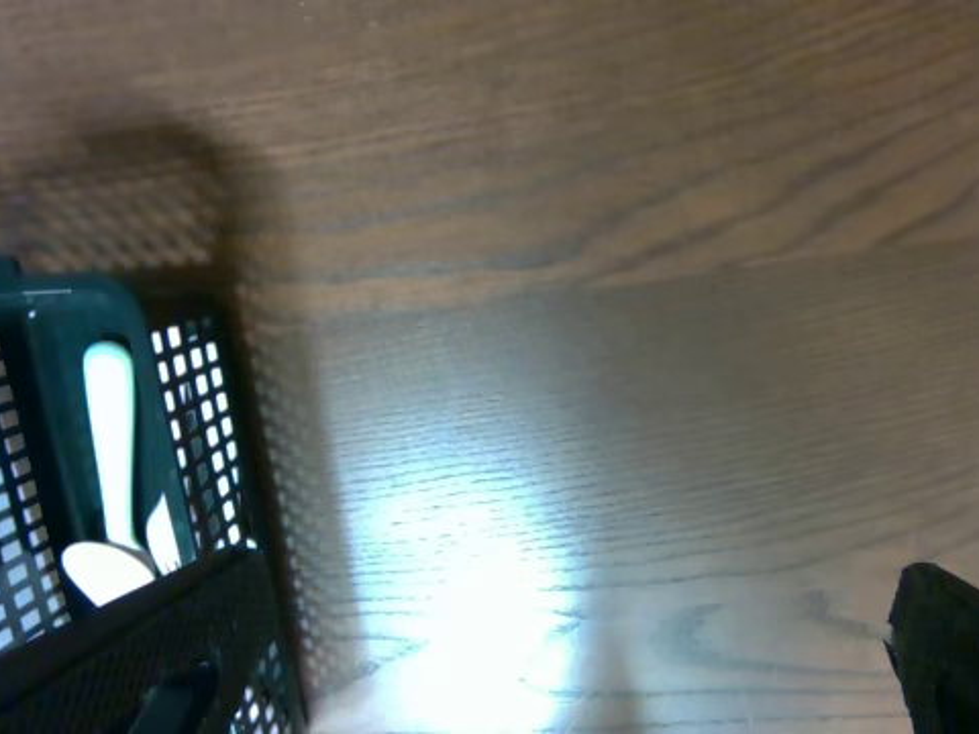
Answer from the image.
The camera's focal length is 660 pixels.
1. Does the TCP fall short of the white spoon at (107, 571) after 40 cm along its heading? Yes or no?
no
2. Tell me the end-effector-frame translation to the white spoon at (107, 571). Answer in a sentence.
The hand-frame displacement from the fingertips to the white spoon at (107, 571) is 24.1 cm left, 16.5 cm down and 18.8 cm forward.
